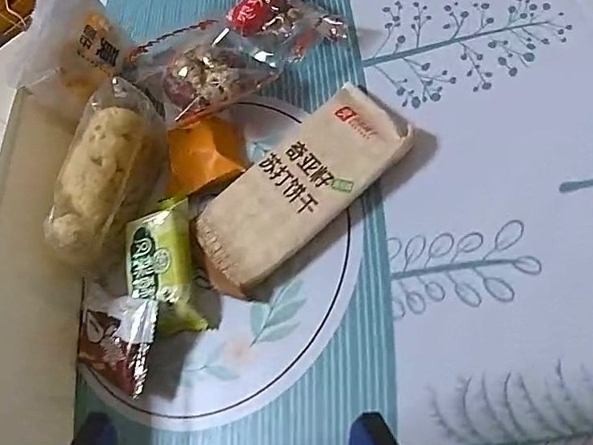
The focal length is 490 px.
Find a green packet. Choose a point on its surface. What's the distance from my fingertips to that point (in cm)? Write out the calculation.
Where the fingertips would meet: at (238, 430), depth ≈ 12.9 cm
Green packet: at (158, 243), depth ≈ 26.4 cm
Ahead = object depth - fingertip depth = 26.4 - 12.9 = 13.5 cm
Right of the fingertips ≈ -4.3 cm
Down from the fingertips ≈ -6.4 cm
Total distance = √(ahead² + right² + down²) = √(13.5² + (-4.3)² + (-6.4)²) = 15.5 cm
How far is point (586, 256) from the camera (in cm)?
17.6
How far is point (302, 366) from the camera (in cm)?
23.1
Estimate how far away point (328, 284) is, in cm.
23.5
